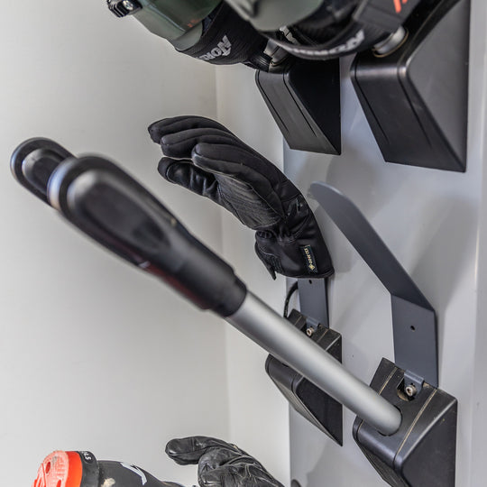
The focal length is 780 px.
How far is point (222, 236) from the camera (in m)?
1.194
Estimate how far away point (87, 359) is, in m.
1.099
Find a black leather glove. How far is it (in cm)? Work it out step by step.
Pixel: (244, 192)
Endpoints: (161, 120), (333, 271)
Apparent size = sqrt((333 - 161)^2 + (271 - 120)^2) = 229 px
True size ≈ 25.0 cm
Distance from the camera = focal length * true size / apparent size = 780 * 25.0 / 229 = 85.2 cm
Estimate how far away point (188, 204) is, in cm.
113.9
